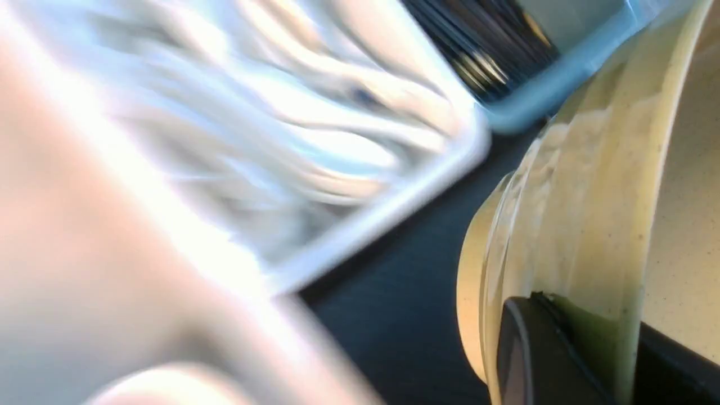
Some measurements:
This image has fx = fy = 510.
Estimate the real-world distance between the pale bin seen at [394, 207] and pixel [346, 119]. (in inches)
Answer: 3.0 inches
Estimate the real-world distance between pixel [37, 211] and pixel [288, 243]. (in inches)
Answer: 7.3 inches
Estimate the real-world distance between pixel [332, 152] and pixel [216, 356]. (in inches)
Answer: 6.4 inches
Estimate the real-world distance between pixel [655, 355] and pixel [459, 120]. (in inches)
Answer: 12.5 inches
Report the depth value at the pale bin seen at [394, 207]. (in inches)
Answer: 15.0 inches
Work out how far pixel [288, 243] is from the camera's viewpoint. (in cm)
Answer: 35.7 centimeters
